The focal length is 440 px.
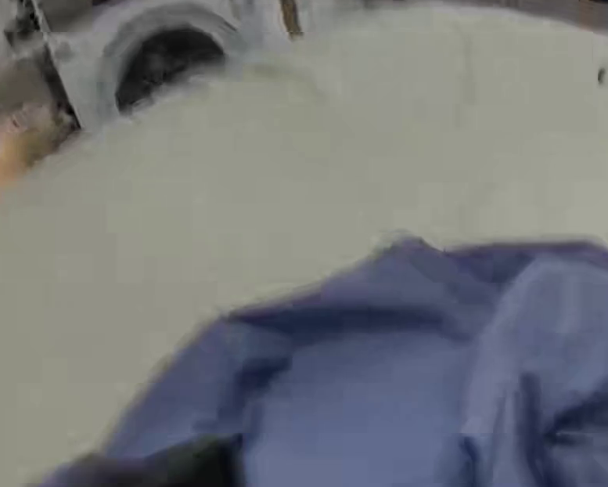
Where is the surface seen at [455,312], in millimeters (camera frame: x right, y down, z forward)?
(90, 43, 258)

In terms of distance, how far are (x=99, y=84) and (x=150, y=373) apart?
42.55 inches

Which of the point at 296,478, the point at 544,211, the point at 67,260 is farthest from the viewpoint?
the point at 67,260

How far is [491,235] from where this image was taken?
328 mm

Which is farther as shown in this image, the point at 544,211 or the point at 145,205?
the point at 145,205

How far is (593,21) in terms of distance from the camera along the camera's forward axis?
2.348 metres

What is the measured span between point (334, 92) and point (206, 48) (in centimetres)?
80.4

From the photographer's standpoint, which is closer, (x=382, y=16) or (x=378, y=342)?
(x=378, y=342)

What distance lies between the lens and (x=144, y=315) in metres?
0.374

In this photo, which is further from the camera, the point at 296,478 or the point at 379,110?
the point at 379,110

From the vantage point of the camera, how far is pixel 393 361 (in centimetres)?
25.7

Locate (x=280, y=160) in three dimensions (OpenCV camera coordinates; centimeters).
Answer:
(-2.9, -9.3, 50.2)

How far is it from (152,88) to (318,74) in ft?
2.491

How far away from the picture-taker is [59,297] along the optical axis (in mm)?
433

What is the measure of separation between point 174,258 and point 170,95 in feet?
1.746

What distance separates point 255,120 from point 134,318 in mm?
337

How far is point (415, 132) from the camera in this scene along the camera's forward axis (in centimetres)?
47.4

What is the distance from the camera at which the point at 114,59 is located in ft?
3.706

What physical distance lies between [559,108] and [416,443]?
436mm

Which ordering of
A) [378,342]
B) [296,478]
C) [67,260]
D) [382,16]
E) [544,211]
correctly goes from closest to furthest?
[296,478], [378,342], [544,211], [67,260], [382,16]

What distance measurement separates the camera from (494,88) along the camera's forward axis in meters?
0.523

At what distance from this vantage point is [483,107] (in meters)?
0.485

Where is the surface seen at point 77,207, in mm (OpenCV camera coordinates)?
(-316, -46, 579)
